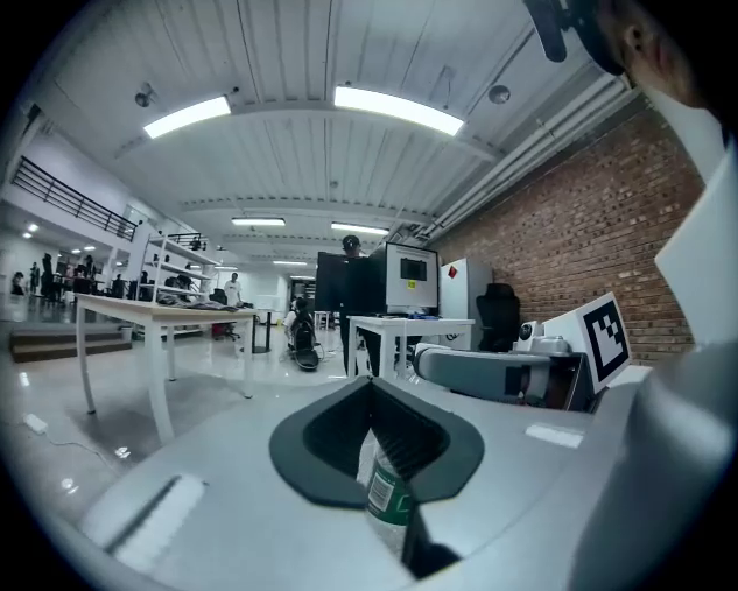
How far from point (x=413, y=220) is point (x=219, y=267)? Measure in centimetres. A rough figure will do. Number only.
499
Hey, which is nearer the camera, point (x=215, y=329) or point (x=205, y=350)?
point (x=205, y=350)
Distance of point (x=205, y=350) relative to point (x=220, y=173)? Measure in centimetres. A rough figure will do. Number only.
296
